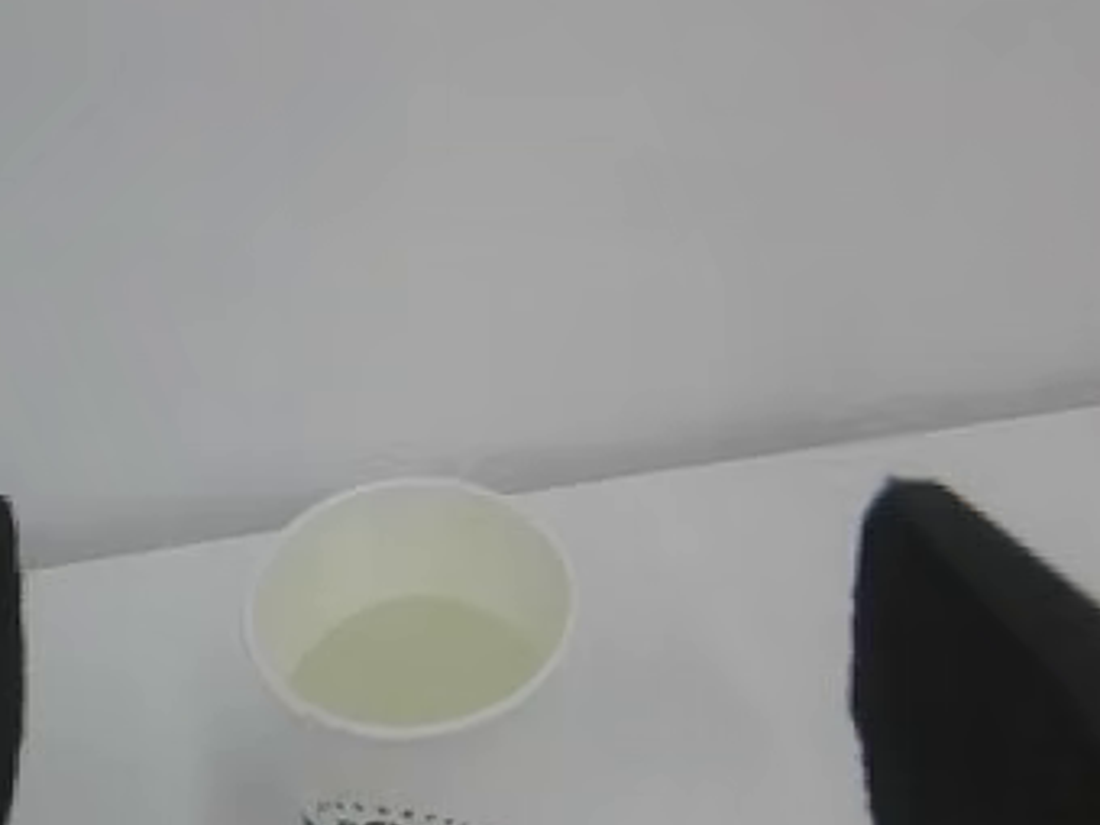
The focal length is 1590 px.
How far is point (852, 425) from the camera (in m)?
0.649
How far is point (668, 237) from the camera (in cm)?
58.1
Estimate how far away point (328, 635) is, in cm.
43.0
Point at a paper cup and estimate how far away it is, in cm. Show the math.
Pixel: (418, 816)
Edges: (289, 731), (551, 731)
Size in pixels = 551 - 289 = 262 px
Real size ~ 6.3 cm
Depth = focal length * real size / size in pixels = 1590 * 6.3 / 262 = 38.2 cm
